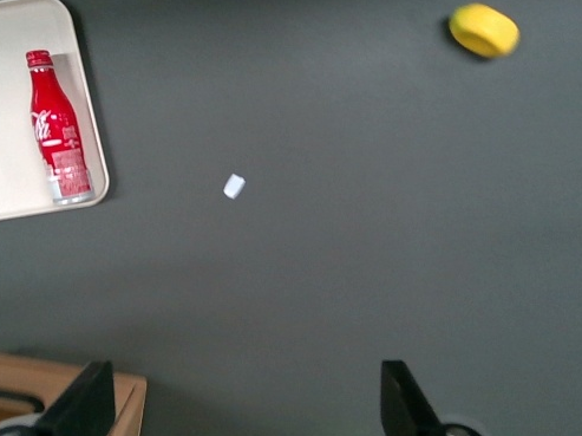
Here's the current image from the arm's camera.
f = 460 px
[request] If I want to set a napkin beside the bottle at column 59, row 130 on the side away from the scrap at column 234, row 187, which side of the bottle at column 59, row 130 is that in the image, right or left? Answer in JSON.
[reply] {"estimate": "left"}
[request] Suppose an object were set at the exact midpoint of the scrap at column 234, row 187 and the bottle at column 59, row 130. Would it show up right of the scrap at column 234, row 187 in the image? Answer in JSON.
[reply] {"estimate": "no"}
